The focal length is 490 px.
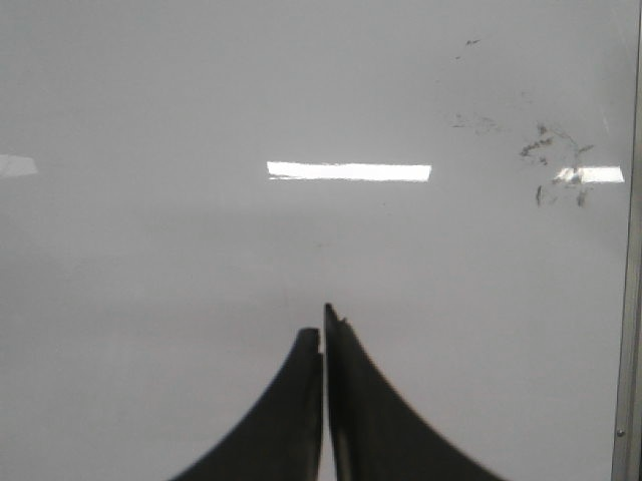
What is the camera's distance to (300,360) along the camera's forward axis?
9.5 centimetres

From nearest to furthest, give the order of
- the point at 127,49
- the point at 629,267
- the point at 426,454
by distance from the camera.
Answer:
the point at 426,454
the point at 127,49
the point at 629,267

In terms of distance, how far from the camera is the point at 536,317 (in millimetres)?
364

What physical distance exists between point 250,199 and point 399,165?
109 mm

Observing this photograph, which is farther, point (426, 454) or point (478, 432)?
point (478, 432)

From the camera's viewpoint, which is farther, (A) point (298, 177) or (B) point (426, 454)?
(A) point (298, 177)

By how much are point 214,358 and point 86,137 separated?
18.0 centimetres

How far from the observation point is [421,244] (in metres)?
0.357

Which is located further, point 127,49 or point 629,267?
point 629,267

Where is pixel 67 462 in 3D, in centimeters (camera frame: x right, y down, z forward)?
(-18.6, 17.4, 37.1)

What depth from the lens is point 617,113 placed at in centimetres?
35.2

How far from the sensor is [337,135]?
1.141 ft

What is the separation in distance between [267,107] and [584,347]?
0.289 meters

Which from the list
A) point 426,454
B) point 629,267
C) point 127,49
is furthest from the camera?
point 629,267

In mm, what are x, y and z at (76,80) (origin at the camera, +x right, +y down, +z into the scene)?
(-165, -102, 342)

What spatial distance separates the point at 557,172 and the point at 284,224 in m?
0.198

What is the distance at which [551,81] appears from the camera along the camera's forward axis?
13.70 inches

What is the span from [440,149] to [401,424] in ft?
0.982

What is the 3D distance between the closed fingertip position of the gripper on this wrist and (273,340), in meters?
0.253

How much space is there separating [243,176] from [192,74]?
78mm

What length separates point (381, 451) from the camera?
0.219ft

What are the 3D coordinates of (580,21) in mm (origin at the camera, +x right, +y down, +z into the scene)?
(182, -144, 345)

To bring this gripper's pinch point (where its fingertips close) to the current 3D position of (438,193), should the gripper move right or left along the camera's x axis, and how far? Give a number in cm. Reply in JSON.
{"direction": "right", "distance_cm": 8.4}

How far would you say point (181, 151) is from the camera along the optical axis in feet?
1.138

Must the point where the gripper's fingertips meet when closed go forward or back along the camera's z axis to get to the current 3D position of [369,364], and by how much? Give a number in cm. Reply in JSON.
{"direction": "back", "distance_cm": 2.5}

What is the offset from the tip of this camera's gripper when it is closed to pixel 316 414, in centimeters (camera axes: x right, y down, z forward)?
(-0.3, -0.2, -3.6)

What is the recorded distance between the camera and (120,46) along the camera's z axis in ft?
1.114
